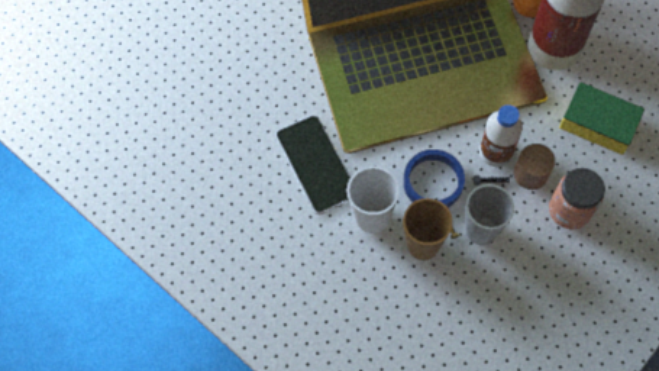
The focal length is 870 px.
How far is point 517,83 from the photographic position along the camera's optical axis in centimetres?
139.0

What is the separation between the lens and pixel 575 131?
135.0 centimetres

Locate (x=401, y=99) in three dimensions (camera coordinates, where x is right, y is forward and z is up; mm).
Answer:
(115, 1386, 137)

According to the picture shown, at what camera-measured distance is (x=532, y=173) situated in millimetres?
1282

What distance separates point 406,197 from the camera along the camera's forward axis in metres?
1.334

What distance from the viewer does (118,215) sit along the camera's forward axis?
134.1cm

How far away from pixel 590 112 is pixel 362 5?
402 millimetres

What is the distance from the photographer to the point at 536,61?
55.63 inches

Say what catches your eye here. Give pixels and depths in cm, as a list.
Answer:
- cylinder [535, 165]: 128.6 cm
- jar [577, 199]: 122.1 cm
- cup [426, 228]: 129.9 cm

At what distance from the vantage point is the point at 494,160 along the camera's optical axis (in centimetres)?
132.6

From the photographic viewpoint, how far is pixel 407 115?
54.13 inches

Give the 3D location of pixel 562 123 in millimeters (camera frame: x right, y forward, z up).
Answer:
(364, 1350, 96)

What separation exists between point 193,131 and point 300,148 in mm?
175
